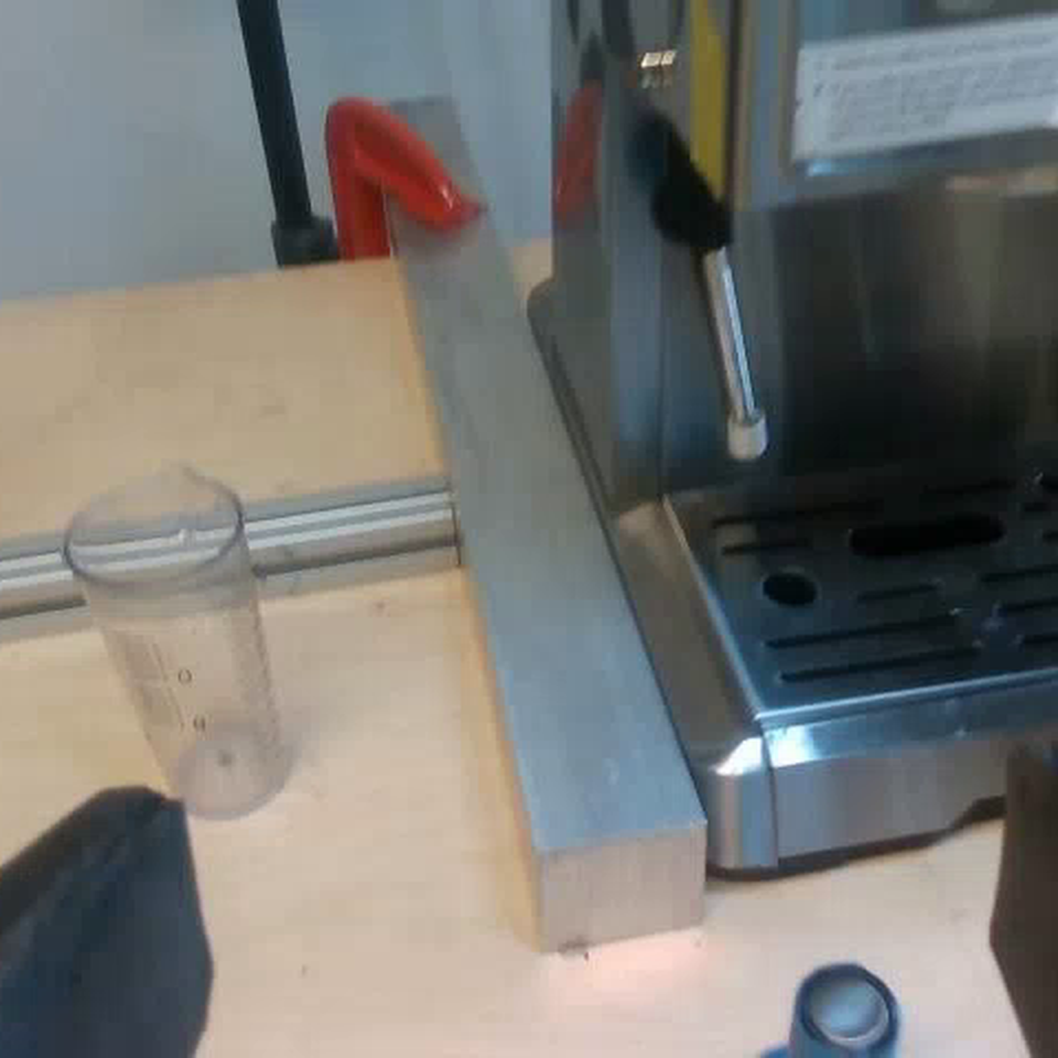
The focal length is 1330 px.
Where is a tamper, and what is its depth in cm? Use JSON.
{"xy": [845, 1015], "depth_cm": 31.2}
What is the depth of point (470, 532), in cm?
47.9
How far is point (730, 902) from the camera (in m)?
0.417
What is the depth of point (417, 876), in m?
0.431
